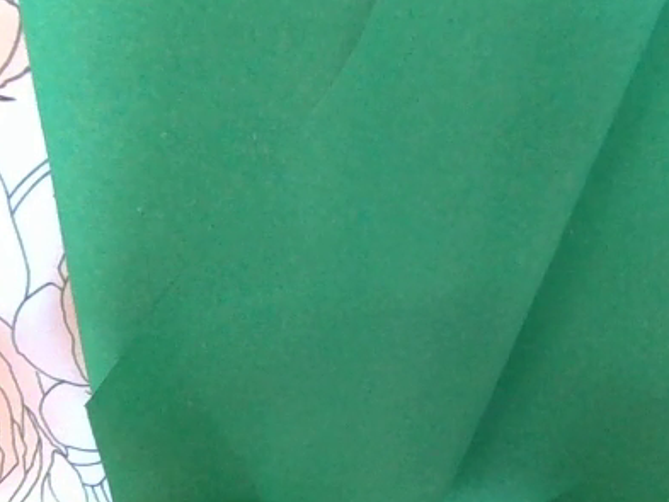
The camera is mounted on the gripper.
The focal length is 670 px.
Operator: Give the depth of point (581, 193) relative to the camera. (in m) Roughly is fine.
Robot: 0.06 m
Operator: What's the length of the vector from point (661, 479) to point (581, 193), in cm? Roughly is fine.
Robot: 3 cm
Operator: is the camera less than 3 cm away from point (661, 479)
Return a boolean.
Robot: false
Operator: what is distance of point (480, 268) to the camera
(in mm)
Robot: 70 mm
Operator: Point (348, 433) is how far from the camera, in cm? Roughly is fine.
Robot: 8 cm
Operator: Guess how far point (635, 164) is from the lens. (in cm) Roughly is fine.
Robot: 6 cm
